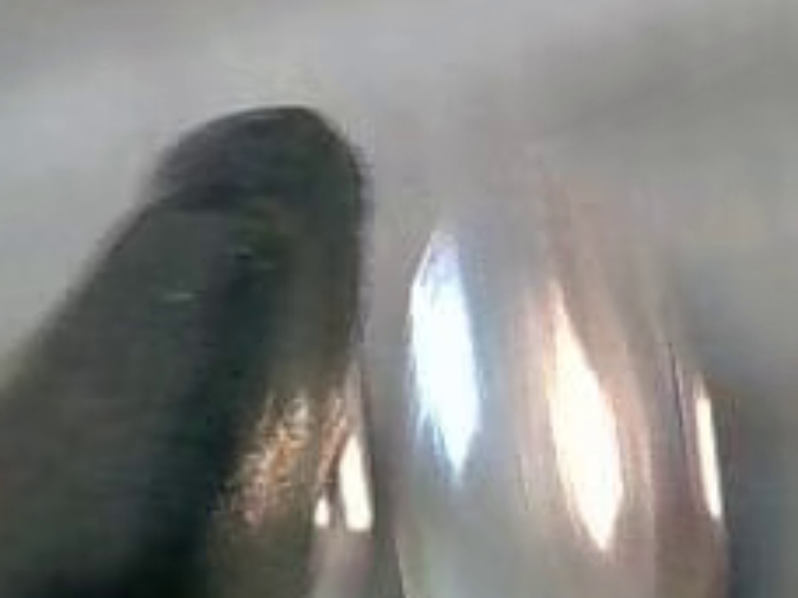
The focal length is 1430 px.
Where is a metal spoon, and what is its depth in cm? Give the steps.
Location: (561, 547)
Edges: (407, 597), (723, 553)
Apparent size = √((723 - 407)² + (597 - 553)²) = 319 px
Actual size ≈ 3.6 cm
Distance from the camera = focal length × actual size / apparent size = 1430 × 3.6 / 319 = 16.1 cm
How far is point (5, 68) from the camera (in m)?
0.300
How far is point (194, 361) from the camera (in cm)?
6.9
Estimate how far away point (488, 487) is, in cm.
15.9
